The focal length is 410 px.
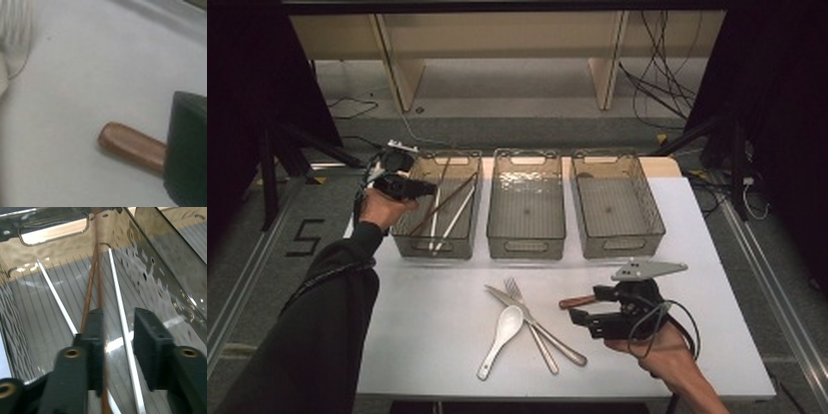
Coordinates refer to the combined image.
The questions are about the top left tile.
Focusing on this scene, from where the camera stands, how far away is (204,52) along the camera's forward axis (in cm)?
25.5

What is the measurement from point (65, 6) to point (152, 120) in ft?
0.328

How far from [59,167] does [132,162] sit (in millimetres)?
37

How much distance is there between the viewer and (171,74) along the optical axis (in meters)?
0.247

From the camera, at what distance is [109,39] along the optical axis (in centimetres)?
26.2

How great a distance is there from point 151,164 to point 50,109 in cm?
6.3

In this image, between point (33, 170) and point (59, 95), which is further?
point (59, 95)

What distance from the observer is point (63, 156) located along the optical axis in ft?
0.730

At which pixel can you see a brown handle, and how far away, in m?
(130,145), 0.217 m

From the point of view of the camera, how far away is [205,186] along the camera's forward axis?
0.092 metres

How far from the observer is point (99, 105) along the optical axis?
238 millimetres

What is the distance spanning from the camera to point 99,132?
0.230m

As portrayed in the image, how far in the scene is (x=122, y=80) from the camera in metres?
0.246

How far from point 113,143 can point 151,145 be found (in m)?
0.018

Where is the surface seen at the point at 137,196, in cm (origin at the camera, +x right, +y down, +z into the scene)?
(1.5, 4.5, 21.2)

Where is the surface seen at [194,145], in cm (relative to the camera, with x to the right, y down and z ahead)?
(1.8, 0.9, 9.5)

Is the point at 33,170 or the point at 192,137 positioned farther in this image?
the point at 33,170

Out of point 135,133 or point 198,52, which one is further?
point 198,52
